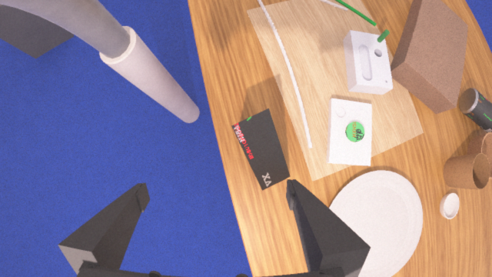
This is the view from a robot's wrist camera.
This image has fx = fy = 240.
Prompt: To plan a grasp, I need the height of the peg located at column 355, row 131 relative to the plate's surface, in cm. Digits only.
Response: 0.7

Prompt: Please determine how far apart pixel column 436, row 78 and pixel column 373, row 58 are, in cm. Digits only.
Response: 13.6

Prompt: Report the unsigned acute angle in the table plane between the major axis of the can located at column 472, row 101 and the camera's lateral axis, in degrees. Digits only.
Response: 24

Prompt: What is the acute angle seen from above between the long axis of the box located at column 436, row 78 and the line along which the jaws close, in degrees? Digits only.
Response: 56

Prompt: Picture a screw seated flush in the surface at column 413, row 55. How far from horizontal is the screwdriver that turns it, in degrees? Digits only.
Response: 90

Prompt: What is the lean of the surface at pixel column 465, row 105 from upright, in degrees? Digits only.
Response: 0

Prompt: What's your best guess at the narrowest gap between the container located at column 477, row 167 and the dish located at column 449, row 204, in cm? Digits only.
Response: 1.2

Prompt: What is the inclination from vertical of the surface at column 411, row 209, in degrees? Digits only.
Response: 67

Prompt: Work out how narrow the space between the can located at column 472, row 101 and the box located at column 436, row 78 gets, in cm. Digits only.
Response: 5.6

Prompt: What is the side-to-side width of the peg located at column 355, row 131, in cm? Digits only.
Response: 3.5

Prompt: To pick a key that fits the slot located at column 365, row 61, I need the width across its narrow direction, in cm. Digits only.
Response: 2.2

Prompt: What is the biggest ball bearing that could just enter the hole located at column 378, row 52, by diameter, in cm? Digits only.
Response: 1.7

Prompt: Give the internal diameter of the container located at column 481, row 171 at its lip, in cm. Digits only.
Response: 6.8

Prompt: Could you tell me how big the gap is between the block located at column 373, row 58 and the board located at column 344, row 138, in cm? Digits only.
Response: 2.3

